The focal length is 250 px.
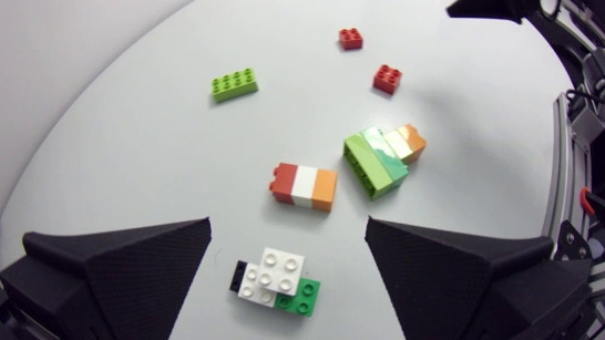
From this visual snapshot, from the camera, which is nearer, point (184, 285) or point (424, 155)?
point (184, 285)

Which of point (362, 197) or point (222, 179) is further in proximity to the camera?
point (222, 179)

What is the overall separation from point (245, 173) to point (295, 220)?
80 millimetres

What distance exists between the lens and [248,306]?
216 mm

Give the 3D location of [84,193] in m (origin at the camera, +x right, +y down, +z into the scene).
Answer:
(-0.346, 0.042, 0.290)

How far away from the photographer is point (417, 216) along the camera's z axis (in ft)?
0.788

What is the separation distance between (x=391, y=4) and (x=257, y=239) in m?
0.509

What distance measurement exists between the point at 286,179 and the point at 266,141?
0.078 m

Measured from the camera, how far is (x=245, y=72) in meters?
0.324

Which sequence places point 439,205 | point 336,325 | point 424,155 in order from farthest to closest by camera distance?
point 424,155, point 439,205, point 336,325

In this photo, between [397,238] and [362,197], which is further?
[362,197]

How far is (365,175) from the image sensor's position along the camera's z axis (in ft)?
0.824

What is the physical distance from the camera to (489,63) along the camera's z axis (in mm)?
332

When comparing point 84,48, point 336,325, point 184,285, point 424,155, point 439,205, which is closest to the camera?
point 184,285

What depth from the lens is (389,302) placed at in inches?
8.11

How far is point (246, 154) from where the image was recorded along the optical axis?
0.955ft

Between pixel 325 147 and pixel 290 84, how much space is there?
11.3cm

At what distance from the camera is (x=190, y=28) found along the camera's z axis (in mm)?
451

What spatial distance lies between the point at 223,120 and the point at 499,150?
0.377 meters

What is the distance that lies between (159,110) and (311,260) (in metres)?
0.317

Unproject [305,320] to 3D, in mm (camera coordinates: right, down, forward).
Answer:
(5, 142, 207)

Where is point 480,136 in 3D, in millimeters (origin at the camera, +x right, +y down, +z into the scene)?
(238, -41, 272)

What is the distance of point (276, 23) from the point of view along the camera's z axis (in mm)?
413
